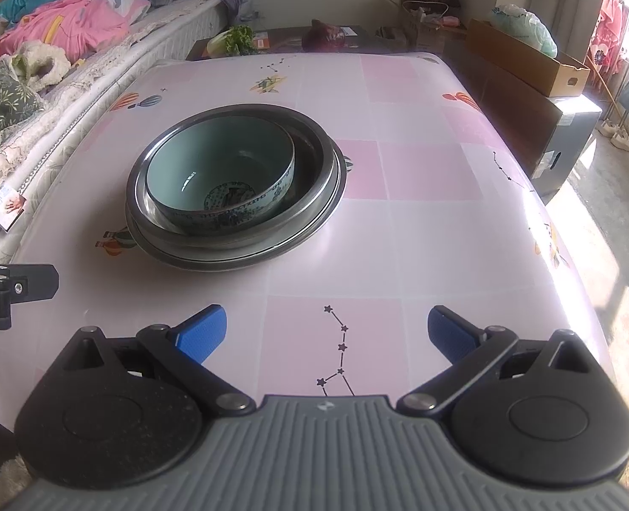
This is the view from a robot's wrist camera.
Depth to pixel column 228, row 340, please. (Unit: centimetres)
~21.2 centimetres

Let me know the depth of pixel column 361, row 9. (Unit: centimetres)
~142.3 centimetres

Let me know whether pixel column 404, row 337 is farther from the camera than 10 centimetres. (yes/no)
Yes

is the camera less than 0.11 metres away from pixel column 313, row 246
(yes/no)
No

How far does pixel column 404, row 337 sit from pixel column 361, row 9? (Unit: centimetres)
~192.2 centimetres

